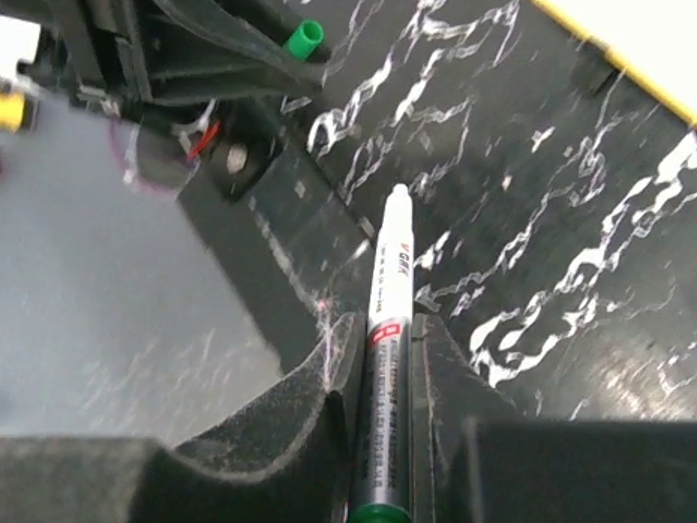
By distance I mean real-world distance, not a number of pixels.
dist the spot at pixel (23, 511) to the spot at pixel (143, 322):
598 mm
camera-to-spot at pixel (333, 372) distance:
106 mm
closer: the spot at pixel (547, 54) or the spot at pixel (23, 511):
The spot at pixel (23, 511)
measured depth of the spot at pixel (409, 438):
116 mm
